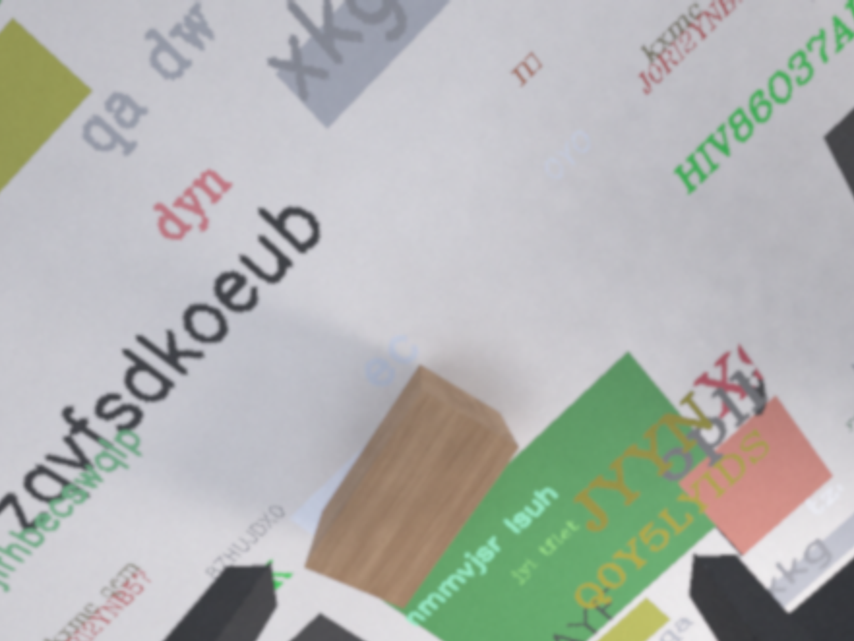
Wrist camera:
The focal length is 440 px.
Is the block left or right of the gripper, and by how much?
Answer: 0.8 inches left
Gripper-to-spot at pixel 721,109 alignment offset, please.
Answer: 3.0 inches right, 4.7 inches up
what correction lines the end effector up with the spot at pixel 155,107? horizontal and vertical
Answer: 3.3 inches left, 4.4 inches up
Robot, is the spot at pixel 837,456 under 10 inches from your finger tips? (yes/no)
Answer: Yes
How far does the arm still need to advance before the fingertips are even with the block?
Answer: 0.9 inches
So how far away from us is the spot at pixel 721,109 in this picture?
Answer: 5.4 inches
